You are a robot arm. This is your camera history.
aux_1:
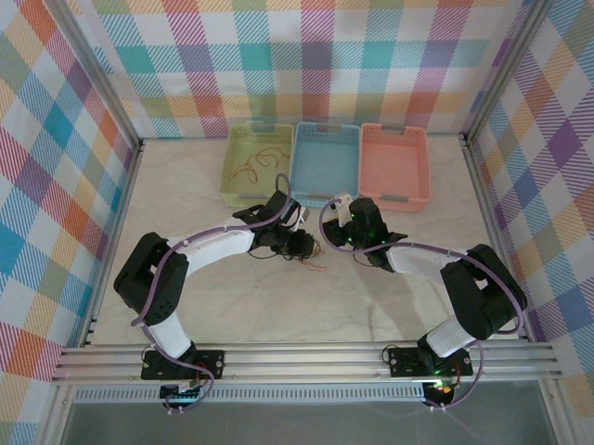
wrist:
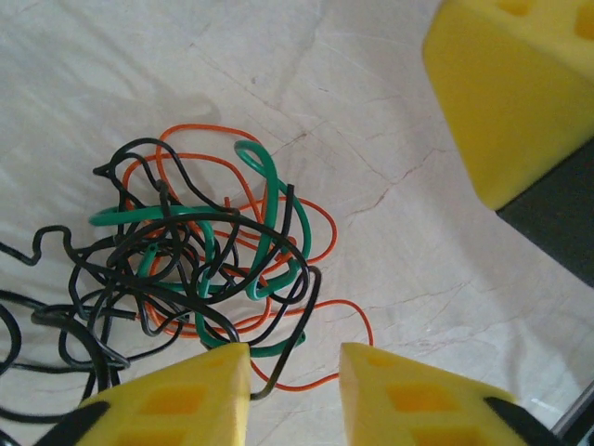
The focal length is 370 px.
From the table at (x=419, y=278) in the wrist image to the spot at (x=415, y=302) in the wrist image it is 0.5 inches.
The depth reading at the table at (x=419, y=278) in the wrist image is 8.0 inches.
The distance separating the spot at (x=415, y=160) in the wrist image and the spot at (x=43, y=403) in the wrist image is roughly 7.6 inches.
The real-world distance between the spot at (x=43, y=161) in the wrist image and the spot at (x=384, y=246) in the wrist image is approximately 6.0 inches.
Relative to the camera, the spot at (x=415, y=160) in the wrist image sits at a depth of 7.7 inches.
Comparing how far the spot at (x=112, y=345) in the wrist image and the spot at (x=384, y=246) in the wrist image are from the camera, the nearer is the spot at (x=112, y=345) in the wrist image.
